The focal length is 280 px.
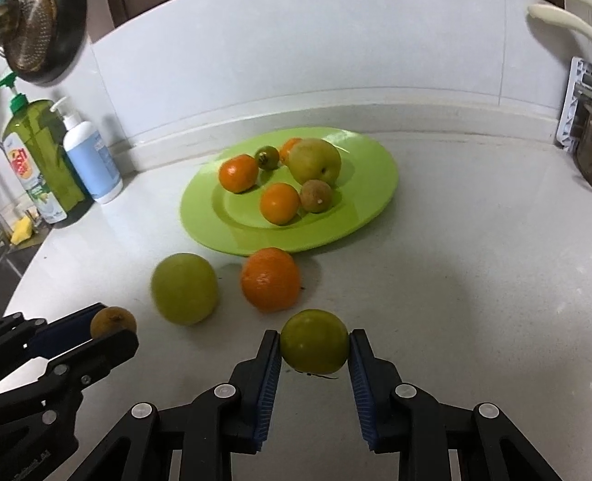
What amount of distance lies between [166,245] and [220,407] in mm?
232

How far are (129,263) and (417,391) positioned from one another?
286 millimetres

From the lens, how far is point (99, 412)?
0.148m

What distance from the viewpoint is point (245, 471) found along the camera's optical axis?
11.7cm

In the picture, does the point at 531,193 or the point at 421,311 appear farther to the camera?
the point at 531,193

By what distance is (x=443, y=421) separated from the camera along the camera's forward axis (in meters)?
0.058

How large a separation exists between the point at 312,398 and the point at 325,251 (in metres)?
0.115

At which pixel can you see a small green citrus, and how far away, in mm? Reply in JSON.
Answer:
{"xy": [315, 341], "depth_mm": 105}

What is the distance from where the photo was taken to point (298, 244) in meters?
0.209

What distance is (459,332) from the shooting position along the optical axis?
6.05 inches

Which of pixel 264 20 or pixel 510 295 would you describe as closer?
pixel 510 295

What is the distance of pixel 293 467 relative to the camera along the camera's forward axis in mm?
117

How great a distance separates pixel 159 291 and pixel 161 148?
31.6 centimetres

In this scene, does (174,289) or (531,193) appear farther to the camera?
(531,193)

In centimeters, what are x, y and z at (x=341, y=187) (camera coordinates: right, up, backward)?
(4.4, 5.2, -27.0)

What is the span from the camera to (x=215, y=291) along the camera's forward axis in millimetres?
187

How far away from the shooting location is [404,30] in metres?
0.267

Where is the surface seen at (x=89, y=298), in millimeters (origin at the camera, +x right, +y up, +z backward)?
(-220, -56, -237)
